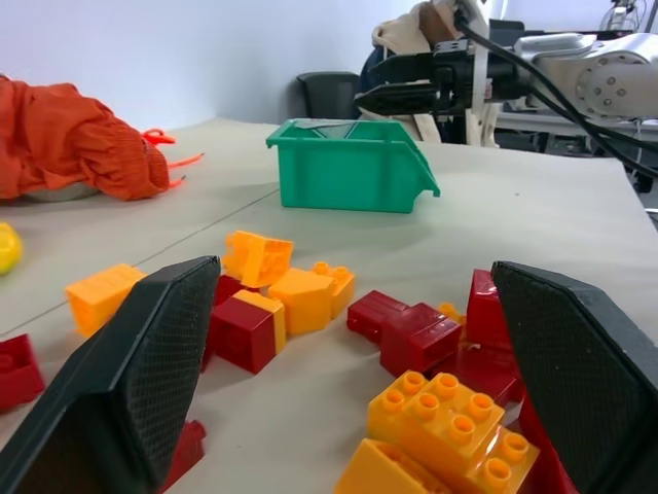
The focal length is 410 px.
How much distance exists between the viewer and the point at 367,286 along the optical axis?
0.999ft

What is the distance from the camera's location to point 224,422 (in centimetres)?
19.3

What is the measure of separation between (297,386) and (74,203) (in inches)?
14.71

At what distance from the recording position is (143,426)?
61 mm

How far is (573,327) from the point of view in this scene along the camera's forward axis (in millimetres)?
70

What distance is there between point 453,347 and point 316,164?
0.865 feet

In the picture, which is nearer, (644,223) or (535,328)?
(535,328)

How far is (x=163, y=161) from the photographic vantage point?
0.459 meters

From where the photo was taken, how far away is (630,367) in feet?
0.194

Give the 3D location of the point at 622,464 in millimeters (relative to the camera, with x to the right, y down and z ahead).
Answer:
(44, 33, 60)

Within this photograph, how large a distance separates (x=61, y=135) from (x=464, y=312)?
431 millimetres

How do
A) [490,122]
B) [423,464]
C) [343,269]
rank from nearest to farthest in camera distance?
[423,464]
[343,269]
[490,122]

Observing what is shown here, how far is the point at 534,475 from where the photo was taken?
155 mm

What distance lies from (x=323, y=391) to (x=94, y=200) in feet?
1.249

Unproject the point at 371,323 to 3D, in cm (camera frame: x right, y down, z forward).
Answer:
(2.5, 4.4, 23.9)

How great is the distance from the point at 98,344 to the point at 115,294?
0.189m

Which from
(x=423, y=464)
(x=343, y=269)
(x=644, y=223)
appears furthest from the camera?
(x=644, y=223)

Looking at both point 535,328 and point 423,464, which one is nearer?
point 535,328

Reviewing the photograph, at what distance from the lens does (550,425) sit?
0.074 m

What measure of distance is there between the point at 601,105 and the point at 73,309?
1.292 ft

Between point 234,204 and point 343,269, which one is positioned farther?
point 234,204

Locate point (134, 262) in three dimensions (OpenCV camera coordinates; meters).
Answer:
(-0.155, 0.012, 0.322)

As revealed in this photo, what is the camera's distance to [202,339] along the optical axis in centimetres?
8.7
